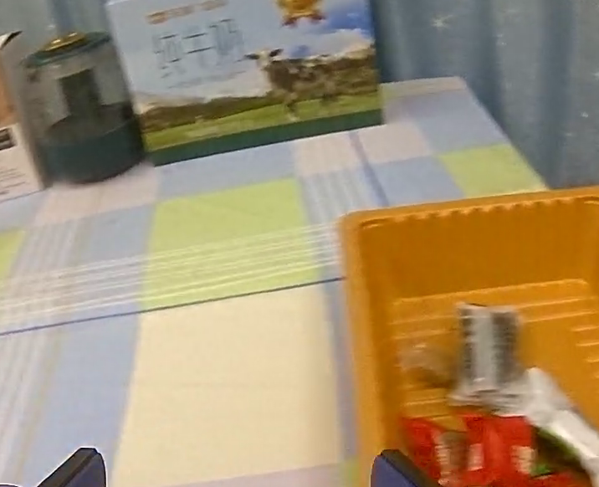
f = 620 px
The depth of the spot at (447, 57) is 0.851 m.
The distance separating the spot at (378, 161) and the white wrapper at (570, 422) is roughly 0.381 m.
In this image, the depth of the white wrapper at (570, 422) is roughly 0.320 m.
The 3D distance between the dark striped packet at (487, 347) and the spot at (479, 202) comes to 0.115 m.
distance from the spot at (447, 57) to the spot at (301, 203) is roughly 0.401 m
